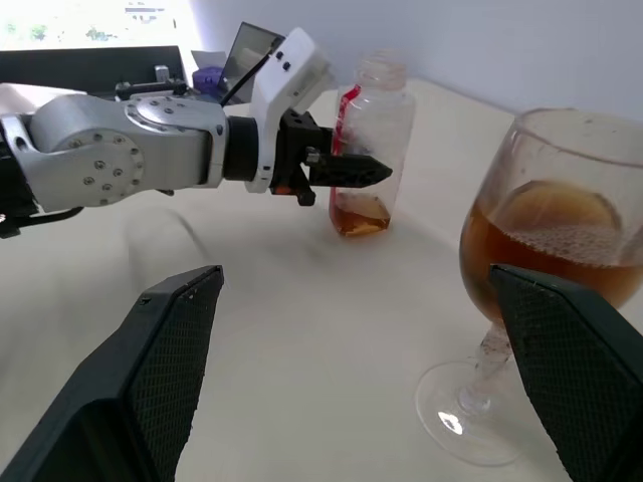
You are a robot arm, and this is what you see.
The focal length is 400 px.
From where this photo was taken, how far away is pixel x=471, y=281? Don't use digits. Eighteen centimetres.
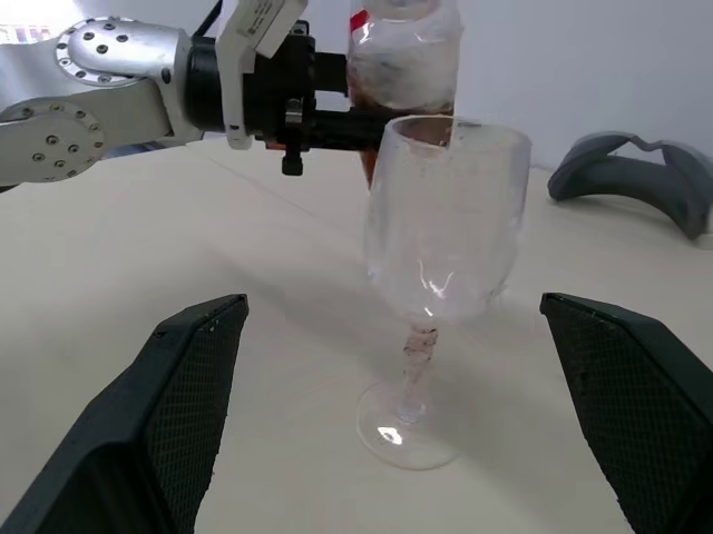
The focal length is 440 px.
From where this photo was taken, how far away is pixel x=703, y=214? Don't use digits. Forty-seven centimetres.
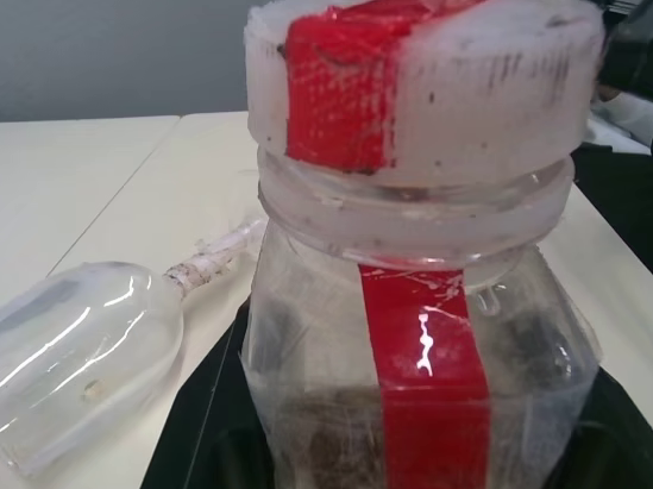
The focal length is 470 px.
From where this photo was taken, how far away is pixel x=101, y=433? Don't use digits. Twenty-two centimetres.
